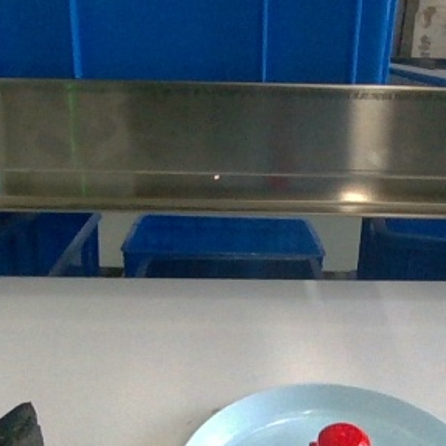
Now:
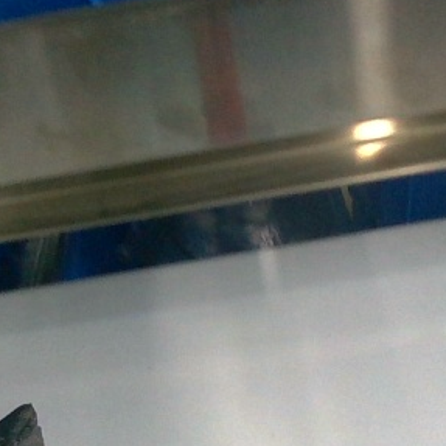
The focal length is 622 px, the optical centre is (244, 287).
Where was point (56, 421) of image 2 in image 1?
[163, 339]
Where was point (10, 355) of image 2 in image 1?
[131, 306]
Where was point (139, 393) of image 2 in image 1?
[220, 333]
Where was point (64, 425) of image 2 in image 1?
[168, 341]
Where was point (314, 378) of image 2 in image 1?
[339, 339]
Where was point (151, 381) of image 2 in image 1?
[229, 328]
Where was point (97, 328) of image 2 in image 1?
[192, 301]
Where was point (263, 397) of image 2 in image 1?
[305, 344]
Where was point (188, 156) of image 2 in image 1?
[288, 180]
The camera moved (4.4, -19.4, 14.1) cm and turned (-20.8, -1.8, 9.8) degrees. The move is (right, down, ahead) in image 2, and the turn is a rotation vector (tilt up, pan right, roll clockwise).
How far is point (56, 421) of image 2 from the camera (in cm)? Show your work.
Match in image 1: (163, 339)
Lens distortion: small
With the camera's turn undone = (163, 339) rotated by (20.8, 1.8, -9.8) degrees = (171, 122)
Disparity in y = 122 - 421 = -299 px
Pixels from centre = 122 - 287 = -165 px
Depth = (focal length * move down - pixels from centre * move ahead) / disparity = (622 * (-19.4) - (-165) * 14.1) / (-299) = (-12066.8 - (-2326.5)) / (-299) = -9740.3 / (-299) = 32.6 cm
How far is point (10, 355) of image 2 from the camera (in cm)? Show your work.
Match in image 1: (131, 306)
Lens distortion: small
With the camera's turn undone = (131, 306) rotated by (20.8, 1.8, -9.8) degrees = (131, 93)
Disparity in y = 93 - 355 = -262 px
Pixels from centre = 93 - 287 = -194 px
Depth = (focal length * move down - pixels from centre * move ahead) / disparity = (622 * (-19.4) - (-194) * 14.1) / (-262) = (-12066.8 - (-2735.4)) / (-262) = -9331.4 / (-262) = 35.6 cm
